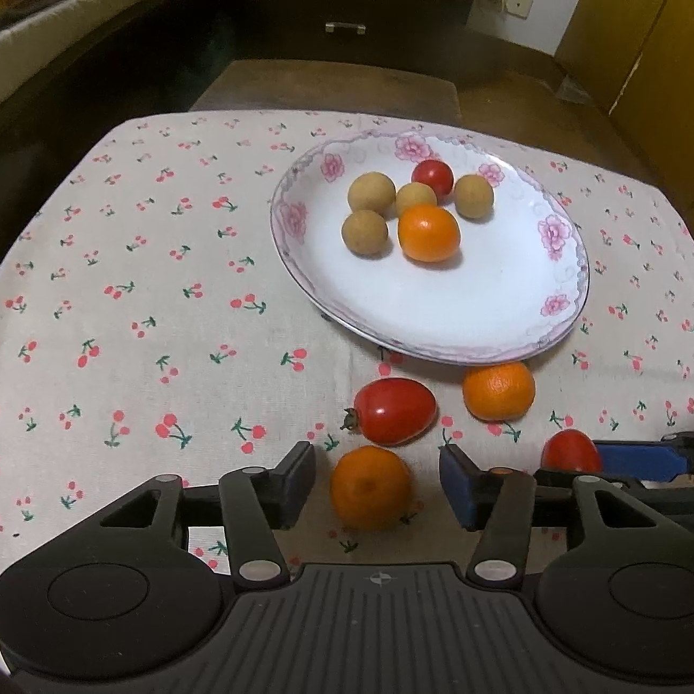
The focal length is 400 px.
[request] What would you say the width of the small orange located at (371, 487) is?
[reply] 3.4 centimetres
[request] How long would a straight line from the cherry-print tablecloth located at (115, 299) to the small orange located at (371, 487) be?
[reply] 17.3 centimetres
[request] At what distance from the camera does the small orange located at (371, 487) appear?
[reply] 14.7 centimetres
